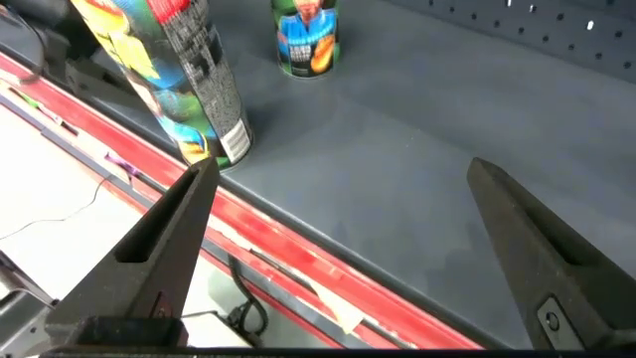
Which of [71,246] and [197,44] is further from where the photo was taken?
[71,246]

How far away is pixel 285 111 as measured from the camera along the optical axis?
0.31 meters

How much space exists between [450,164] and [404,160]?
0.125ft

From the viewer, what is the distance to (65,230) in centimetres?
127.4

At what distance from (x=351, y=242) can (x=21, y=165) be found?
1692 mm

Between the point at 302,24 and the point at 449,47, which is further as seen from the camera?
the point at 449,47

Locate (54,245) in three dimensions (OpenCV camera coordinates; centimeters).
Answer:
(-100.8, 24.7, 125.6)

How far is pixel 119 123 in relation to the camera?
12.74 inches

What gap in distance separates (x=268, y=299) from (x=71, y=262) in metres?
0.81

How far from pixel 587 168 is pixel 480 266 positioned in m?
0.13

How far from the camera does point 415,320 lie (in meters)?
0.23

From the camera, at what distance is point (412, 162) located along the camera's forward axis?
0.28 m

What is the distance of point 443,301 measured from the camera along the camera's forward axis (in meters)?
0.22

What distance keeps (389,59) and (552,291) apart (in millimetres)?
304

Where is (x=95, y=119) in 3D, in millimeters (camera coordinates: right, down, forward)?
(-224, -62, 331)

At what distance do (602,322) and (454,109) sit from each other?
10.55 inches

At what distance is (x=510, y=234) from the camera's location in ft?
0.30

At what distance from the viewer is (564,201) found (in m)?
0.26

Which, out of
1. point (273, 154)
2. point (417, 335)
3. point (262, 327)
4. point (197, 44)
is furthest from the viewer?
point (262, 327)

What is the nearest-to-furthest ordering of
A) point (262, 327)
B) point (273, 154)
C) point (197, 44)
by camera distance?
point (197, 44), point (273, 154), point (262, 327)

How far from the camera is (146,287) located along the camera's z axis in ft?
0.23

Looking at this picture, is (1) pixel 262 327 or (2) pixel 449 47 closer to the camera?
(2) pixel 449 47

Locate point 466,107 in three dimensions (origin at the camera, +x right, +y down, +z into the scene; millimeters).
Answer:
(141, -68, 303)
